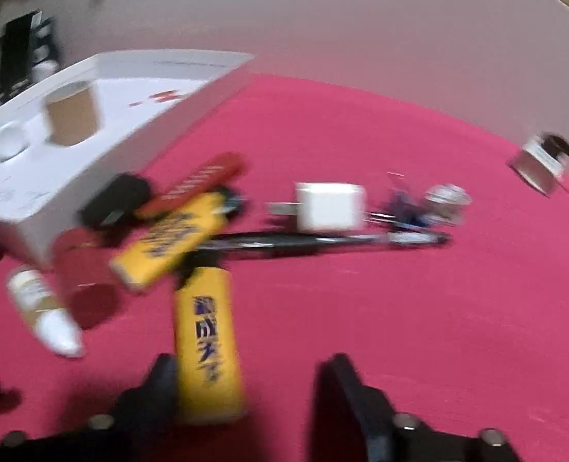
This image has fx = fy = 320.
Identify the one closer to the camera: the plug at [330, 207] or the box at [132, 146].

plug

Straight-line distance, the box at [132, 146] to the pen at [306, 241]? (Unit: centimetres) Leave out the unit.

12.4

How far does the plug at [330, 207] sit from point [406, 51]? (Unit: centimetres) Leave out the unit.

30.0

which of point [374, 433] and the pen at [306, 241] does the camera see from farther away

pen at [306, 241]

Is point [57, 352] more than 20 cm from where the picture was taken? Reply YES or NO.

NO

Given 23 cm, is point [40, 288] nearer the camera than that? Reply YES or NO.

YES

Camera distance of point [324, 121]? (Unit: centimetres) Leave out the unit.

29.2

